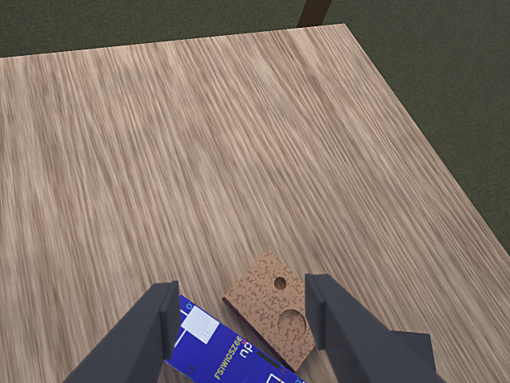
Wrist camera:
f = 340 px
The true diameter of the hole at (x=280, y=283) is 1 centimeter.
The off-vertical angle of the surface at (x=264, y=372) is 90 deg.
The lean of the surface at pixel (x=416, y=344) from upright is 90 deg.
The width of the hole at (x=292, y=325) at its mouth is 2 centimeters.
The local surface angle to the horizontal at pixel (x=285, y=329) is 0 deg.
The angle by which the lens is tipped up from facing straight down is 30 deg.
